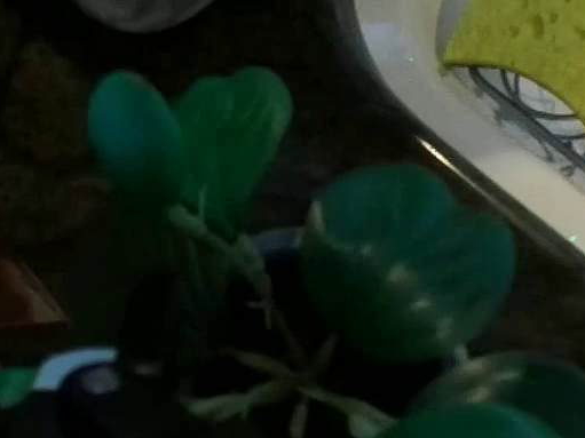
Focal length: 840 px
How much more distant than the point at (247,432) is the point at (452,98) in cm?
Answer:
approximately 22.5 cm
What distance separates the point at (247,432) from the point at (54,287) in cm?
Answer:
approximately 25.5 cm
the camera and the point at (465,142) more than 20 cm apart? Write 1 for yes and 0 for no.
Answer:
1
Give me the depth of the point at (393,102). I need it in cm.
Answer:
approximately 29.8 cm
